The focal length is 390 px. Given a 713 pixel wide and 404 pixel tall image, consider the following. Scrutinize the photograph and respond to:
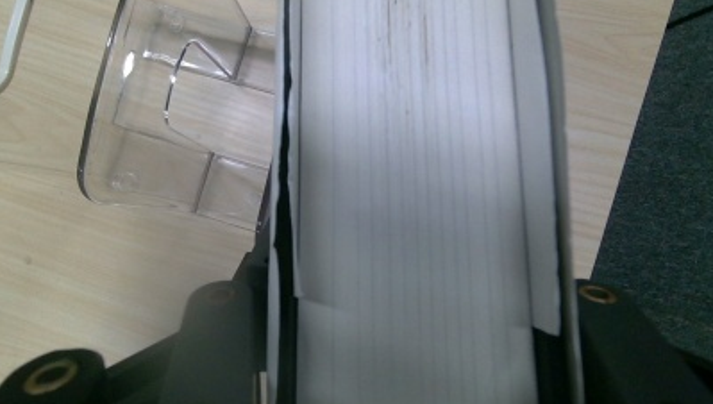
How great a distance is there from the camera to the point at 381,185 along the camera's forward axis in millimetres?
68

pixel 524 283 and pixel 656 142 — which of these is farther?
pixel 656 142

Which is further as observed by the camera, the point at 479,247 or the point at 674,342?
the point at 674,342

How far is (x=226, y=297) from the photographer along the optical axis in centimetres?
7.3

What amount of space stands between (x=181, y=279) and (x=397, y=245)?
10.15 inches

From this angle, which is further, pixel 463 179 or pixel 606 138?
pixel 606 138

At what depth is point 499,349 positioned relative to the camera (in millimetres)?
66

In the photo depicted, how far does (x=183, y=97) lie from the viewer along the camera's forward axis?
0.938 ft

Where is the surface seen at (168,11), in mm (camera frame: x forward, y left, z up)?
(290, 142, 144)

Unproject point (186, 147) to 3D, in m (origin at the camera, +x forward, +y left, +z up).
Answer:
(0.284, 0.126, 0.040)

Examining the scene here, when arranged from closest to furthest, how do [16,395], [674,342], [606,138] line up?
[16,395] < [606,138] < [674,342]

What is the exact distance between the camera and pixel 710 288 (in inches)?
35.30

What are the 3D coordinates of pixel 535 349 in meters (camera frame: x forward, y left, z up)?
(0.066, -0.030, -0.025)

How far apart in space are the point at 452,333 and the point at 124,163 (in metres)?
0.29

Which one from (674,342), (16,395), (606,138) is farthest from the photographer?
(674,342)

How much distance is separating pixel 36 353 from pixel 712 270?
1.22 metres

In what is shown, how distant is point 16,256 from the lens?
28.8 centimetres

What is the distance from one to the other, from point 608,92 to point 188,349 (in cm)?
31.1

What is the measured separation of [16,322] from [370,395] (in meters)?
0.34

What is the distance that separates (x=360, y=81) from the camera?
0.228 feet

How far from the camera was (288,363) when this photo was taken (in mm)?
66

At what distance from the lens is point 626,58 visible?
27.4cm

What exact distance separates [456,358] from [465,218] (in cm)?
2.4
